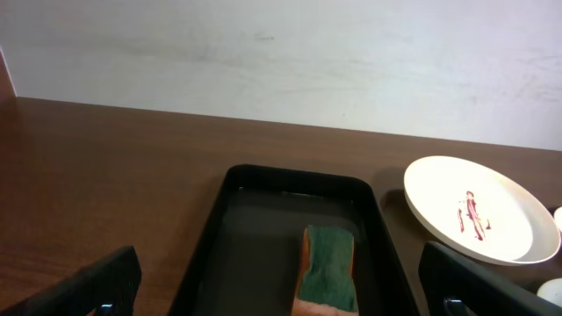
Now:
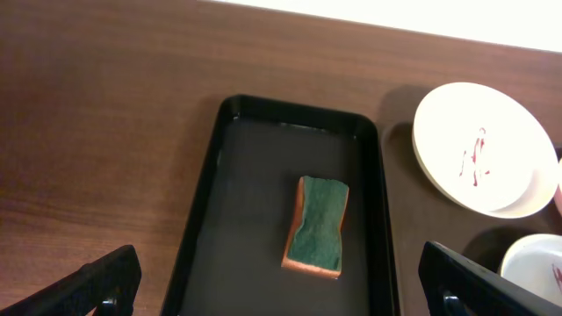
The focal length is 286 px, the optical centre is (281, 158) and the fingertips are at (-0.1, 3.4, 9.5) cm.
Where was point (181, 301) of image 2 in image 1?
out of view
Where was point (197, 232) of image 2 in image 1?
[198, 280]
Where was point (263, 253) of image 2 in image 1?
[271, 305]
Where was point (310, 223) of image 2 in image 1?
[318, 266]
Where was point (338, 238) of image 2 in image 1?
[350, 280]
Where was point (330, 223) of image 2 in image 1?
[339, 264]
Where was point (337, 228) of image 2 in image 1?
[348, 271]
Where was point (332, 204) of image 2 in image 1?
[339, 248]
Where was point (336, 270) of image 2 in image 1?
[353, 311]
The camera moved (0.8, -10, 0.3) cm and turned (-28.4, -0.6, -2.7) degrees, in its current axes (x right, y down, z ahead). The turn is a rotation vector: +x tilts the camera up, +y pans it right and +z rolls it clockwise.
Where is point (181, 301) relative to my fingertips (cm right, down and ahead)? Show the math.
Match in image 1: out of view, so can't triangulate
Depth ≈ 25.2 cm
Right of the camera ≈ -9.0 cm
Down from the camera ≈ 12.7 cm
From the fingertips = (right, down, depth) - fingertips = (-9.0, 12.7, 25.2) - (-0.1, 3.4, 9.5) = (-8.9, 9.3, 15.7) cm
Between the fingers? no
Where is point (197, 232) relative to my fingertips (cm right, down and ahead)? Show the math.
Match in image 1: (198, 280)
Lens distortion: small
Corrected for the turn = (198, 280) rotated by (28.4, 0.6, 2.7) degrees = (205, 128)
Parallax in y = 128 - 232 = -104 px
Pixels from centre = 128 - 158 = -30 px
Depth = (focal length * move down - pixels from centre * move ahead) / parallax = (286 * (-10) - (-30) * 0.3) / (-104) = (-2860 - (-9)) / (-104) = -2851 / (-104) = 27.4 cm
Right of the camera ≈ -8.2 cm
Down from the camera ≈ 7.1 cm
From the fingertips = (right, down, depth) - fingertips = (-8.2, 7.1, 27.4) - (-0.1, 3.4, 9.5) = (-8.1, 3.7, 17.9) cm
Between the fingers? no
